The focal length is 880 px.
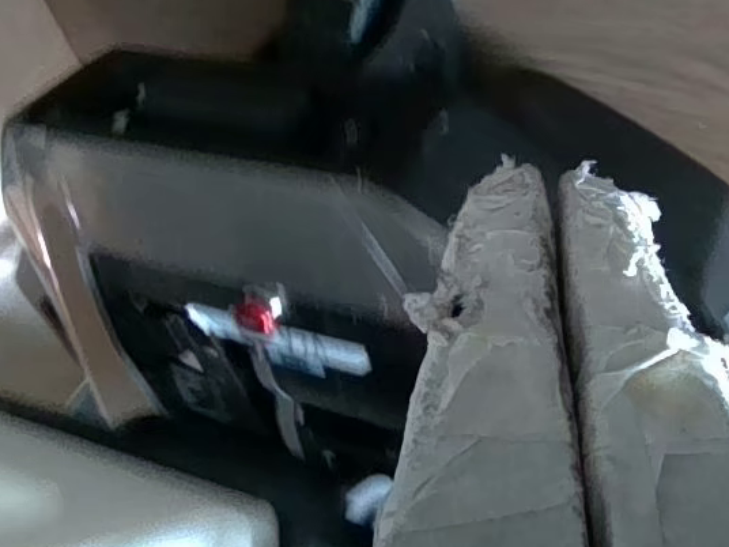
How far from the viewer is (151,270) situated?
21.34 inches

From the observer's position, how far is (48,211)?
1.802 feet

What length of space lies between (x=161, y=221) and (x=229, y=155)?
0.077 metres

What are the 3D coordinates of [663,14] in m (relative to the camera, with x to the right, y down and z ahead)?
(0.188, -0.163, 0.528)

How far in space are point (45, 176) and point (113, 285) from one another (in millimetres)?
83

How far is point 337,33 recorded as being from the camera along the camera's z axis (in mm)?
545

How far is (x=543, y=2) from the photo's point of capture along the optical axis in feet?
1.857

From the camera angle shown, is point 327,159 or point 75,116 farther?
point 75,116

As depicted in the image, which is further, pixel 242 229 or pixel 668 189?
pixel 668 189

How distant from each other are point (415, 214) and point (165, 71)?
19.6cm

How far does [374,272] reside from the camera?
0.435 meters

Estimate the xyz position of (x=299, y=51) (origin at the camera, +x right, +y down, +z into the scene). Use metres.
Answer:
(-0.039, -0.139, 0.551)

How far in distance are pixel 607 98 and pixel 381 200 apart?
0.872 ft

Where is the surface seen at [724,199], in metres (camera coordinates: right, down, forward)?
(0.249, -0.051, 0.579)

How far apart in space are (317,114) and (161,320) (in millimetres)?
201

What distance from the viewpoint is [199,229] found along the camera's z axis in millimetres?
486

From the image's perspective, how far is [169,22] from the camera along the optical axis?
766 millimetres

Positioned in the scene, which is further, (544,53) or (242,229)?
(544,53)

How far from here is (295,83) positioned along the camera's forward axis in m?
0.466

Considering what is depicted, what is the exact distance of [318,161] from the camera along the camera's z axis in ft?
1.382

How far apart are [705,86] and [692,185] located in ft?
0.227
